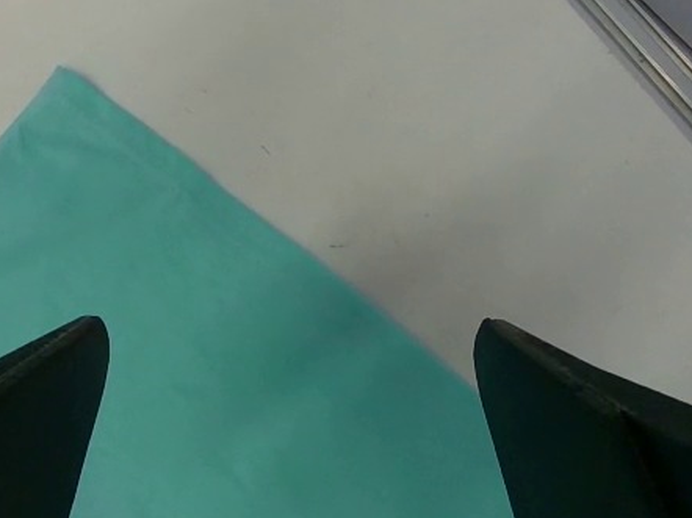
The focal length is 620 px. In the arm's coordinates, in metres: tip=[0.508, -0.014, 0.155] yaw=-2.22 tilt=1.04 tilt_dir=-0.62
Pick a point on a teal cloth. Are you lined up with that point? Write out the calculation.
Teal cloth: pixel (291, 467)
Spot straight below the gripper: (297, 336)
Error right in the picture ≈ -0.002 m
Error up in the picture ≈ -0.060 m
Picture right, in the arm's axes = (cos(yaw), sin(yaw)) = (cos(-2.22), sin(-2.22)) = (-0.605, -0.797)
Picture up, in the arm's axes = (-sin(yaw), cos(yaw)) = (0.797, -0.605)
Move = error right × picture right + error up × picture up = -0.002 × (-0.605, -0.797) + (-0.060) × (0.797, -0.605) = (-0.047, 0.038) m
New position = tip + move = (0.508, -0.014) + (-0.047, 0.038) = (0.461, 0.024) m
Distance to move = √((-0.047)² + 0.038²) = 0.060 m
Lined up (within 0.02 m)? 0.060 ≥ 0.02, so no
